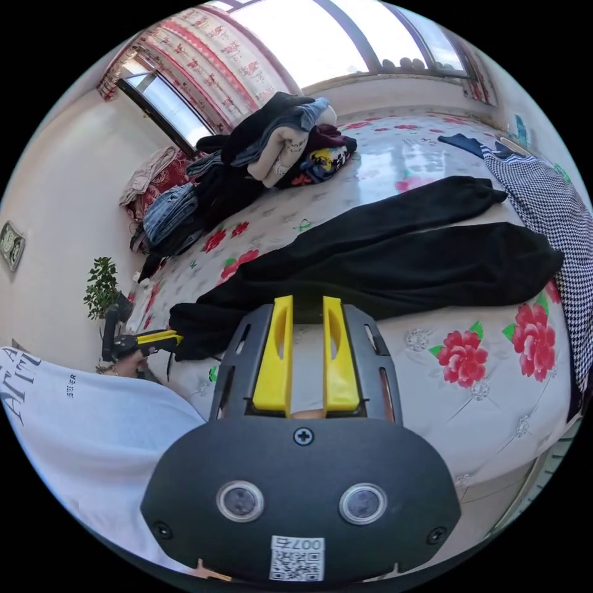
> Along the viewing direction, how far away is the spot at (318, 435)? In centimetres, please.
around 4.4 cm
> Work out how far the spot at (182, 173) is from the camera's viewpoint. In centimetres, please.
around 104.1 cm
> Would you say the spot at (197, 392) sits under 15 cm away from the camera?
no
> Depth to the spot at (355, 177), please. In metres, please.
around 0.417 m
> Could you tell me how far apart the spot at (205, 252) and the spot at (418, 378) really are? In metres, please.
around 0.745 m
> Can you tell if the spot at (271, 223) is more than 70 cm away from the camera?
no
